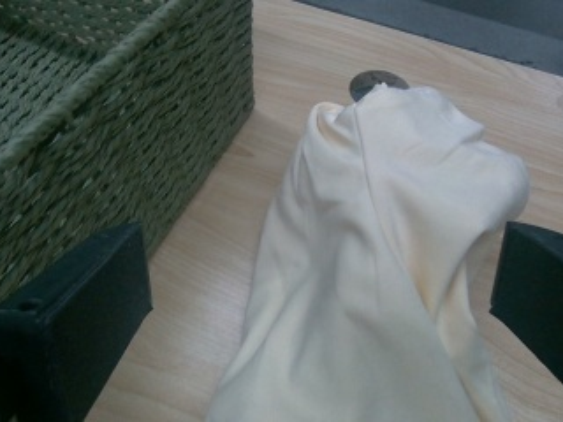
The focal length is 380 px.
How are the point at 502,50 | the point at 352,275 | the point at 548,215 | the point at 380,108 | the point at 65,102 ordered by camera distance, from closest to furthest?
the point at 65,102
the point at 352,275
the point at 380,108
the point at 548,215
the point at 502,50

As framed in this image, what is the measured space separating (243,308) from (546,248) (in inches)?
6.47

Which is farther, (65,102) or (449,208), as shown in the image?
(449,208)

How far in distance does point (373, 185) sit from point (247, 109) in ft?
0.476

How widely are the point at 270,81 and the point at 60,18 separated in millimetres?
172

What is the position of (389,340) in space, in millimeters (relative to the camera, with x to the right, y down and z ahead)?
(39, 47, 138)

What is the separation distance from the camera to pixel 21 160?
0.390 ft

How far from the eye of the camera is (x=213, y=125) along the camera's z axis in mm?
234

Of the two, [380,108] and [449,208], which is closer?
[449,208]

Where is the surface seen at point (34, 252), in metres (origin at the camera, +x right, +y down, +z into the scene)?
(-0.090, 0.015, 0.139)

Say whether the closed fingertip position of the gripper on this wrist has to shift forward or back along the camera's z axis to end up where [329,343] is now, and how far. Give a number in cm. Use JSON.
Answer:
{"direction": "forward", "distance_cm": 3.2}

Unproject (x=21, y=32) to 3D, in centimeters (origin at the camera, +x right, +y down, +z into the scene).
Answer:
(-22.1, -15.2, 32.6)

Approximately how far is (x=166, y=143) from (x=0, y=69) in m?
0.212

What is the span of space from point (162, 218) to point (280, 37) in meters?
0.208

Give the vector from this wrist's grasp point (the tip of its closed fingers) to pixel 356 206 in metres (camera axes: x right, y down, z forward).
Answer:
(0.021, -0.008, 0.049)

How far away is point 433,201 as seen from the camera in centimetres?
15.6

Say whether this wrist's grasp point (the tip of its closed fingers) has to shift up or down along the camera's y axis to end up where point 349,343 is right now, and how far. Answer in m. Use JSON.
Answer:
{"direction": "down", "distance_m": 0.043}

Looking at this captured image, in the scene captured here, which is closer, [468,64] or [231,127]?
[231,127]

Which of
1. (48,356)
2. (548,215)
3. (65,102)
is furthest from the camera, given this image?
(548,215)

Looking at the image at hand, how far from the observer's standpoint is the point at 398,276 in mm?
144

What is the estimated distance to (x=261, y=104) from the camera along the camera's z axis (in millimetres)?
295

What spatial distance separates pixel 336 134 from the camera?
0.615 feet

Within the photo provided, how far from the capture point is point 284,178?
0.227 metres

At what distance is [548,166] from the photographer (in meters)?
0.267

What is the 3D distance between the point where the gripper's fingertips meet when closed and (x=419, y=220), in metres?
0.063

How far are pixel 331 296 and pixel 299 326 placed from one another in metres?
0.025

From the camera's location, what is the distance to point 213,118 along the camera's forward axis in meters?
0.231
